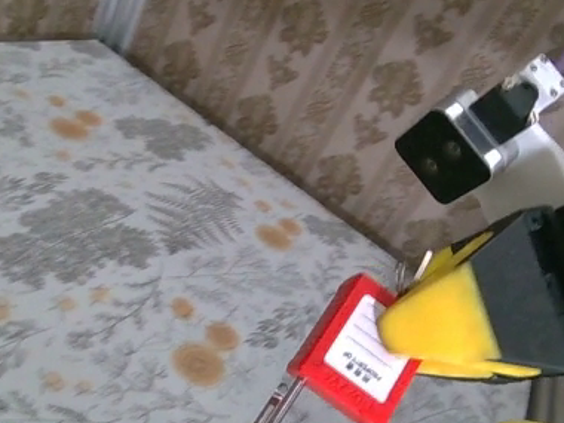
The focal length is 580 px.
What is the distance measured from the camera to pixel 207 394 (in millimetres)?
397

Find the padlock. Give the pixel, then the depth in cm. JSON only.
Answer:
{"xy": [358, 364], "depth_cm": 20.6}

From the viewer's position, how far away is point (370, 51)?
71.1 cm

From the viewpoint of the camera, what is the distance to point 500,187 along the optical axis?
272 millimetres

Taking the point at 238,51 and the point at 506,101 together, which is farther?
the point at 238,51

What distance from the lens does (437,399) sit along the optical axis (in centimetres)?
51.9

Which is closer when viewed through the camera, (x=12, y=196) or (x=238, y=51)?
(x=12, y=196)

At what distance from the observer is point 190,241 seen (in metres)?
0.535

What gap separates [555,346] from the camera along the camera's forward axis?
0.206 metres

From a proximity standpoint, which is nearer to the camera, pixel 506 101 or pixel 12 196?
pixel 506 101

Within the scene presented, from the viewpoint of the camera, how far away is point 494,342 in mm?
198

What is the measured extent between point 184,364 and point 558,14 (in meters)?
0.518

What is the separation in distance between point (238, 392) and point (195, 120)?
1.408ft

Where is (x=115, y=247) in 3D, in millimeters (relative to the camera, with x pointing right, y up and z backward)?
(-140, -30, -477)

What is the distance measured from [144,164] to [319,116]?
257mm

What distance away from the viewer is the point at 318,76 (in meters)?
0.747

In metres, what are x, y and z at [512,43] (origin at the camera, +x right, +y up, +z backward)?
(0.249, 0.181, -0.643)

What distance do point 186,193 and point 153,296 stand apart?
17.1 centimetres
